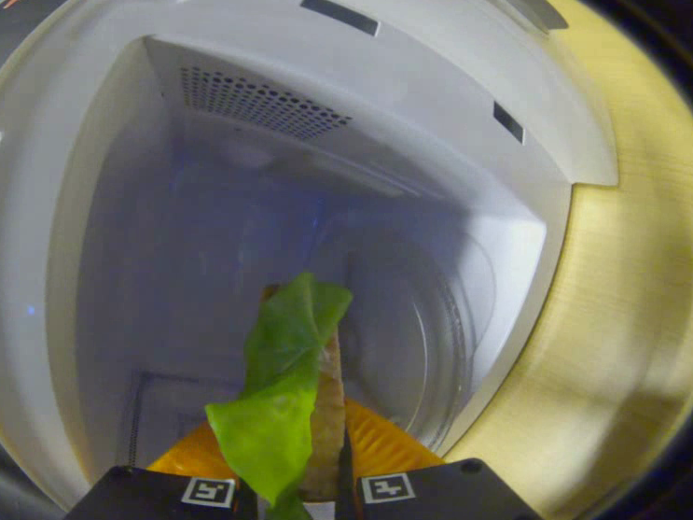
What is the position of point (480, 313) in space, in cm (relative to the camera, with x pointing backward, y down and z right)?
(-15.7, 3.3, 7.8)

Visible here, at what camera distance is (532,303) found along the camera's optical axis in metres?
0.143

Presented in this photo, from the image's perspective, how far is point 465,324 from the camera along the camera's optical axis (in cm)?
16.2

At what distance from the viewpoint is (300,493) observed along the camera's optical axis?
0.208 ft

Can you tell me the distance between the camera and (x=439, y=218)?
18.4 centimetres

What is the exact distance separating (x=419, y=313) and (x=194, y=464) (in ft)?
0.517

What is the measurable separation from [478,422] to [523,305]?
111 millimetres

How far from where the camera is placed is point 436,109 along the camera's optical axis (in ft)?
0.275

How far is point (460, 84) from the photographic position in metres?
0.083

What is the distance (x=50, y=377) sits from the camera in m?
0.049

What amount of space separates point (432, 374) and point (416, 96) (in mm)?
166

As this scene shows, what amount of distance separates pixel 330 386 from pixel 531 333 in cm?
14.7

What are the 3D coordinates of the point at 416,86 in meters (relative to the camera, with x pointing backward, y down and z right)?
(-0.078, -0.061, 0.025)

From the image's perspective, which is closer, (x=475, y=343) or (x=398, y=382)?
(x=475, y=343)

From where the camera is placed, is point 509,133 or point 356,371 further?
point 356,371

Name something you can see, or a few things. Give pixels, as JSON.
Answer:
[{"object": "food", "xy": [288, 386]}, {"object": "glass turntable", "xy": [428, 340]}]

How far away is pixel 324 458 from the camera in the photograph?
0.077 meters

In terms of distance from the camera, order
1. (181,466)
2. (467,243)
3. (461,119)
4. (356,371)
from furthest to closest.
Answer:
1. (356,371)
2. (467,243)
3. (461,119)
4. (181,466)
